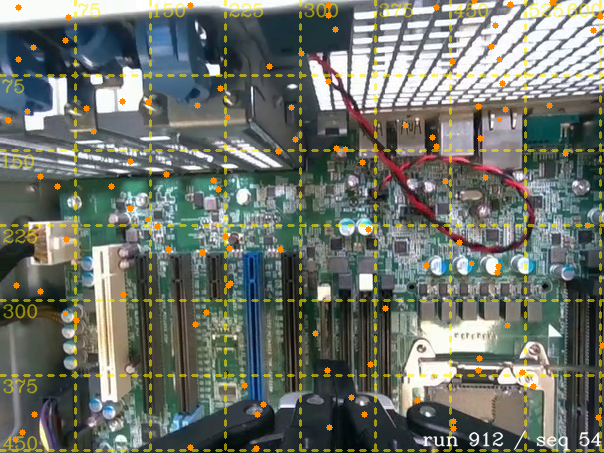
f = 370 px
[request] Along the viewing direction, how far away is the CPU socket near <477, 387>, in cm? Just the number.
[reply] 19.3
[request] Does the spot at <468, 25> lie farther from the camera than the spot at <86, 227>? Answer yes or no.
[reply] no
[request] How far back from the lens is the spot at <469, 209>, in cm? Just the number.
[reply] 19.0
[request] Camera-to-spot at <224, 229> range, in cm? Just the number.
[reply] 20.6
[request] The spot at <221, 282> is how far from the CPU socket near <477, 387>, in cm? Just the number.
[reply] 14.6
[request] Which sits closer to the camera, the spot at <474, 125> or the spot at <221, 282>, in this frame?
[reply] spot at <474, 125>
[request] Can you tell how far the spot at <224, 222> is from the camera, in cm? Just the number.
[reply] 20.6
